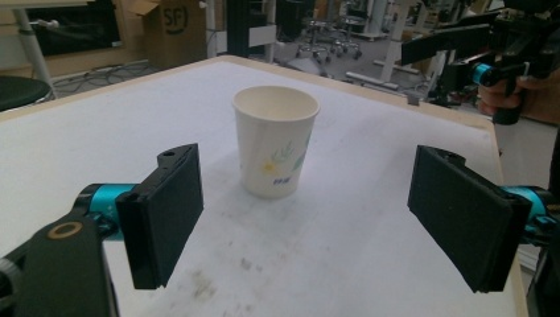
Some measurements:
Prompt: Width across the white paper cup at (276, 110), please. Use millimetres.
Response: Roughly 55 millimetres

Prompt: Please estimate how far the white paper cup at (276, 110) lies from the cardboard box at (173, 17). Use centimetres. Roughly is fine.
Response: Roughly 240 centimetres

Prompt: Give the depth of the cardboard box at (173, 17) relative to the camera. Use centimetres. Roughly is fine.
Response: Roughly 225 centimetres

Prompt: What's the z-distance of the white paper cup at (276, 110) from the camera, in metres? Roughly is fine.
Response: Roughly 0.26 metres

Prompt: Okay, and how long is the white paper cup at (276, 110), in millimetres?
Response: Roughly 99 millimetres

